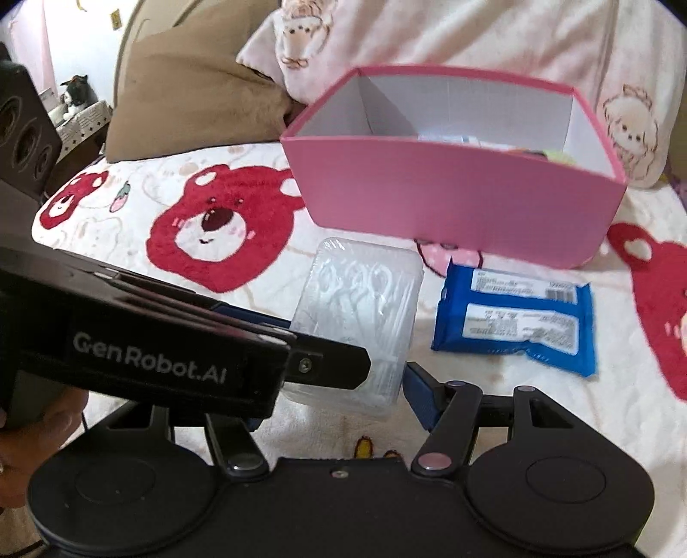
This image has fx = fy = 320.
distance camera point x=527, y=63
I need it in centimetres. approximately 26.9 centimetres
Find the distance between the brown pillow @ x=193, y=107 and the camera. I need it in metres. approximately 0.470 metres
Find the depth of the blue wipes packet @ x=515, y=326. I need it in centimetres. approximately 20.1 centimetres
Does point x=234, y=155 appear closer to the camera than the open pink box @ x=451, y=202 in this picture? no
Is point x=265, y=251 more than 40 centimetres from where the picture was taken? no
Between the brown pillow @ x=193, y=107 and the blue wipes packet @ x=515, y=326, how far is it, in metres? approximately 0.600 metres
